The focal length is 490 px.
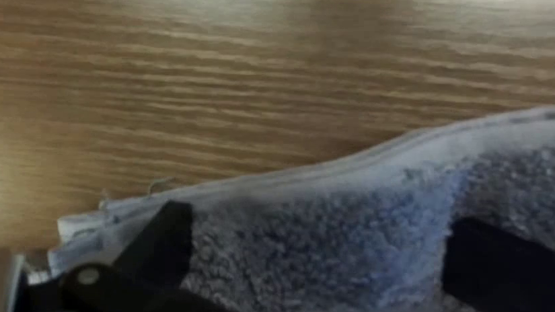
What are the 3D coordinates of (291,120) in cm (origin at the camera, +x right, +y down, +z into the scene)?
(0.4, -1.2, 16.5)

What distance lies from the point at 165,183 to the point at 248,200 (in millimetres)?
30

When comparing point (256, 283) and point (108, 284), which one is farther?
point (256, 283)

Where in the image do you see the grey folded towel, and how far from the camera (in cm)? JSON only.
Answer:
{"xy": [323, 243], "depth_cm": 16.3}

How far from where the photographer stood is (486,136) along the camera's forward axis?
15.7 centimetres

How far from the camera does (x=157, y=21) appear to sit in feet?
0.53

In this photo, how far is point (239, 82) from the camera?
164 millimetres

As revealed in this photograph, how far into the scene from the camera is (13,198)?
170 mm

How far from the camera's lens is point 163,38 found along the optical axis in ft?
0.53

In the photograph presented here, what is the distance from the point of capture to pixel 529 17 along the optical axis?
0.523 ft

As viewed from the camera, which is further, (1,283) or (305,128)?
(305,128)

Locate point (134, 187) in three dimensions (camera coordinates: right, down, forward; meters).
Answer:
(-0.050, 0.011, 0.168)

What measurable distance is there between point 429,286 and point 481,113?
0.189 ft

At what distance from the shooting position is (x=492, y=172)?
158 mm

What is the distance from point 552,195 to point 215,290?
10.9cm

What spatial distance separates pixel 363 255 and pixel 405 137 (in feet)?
0.13

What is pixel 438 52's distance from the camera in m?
0.16

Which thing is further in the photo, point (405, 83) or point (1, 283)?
point (405, 83)
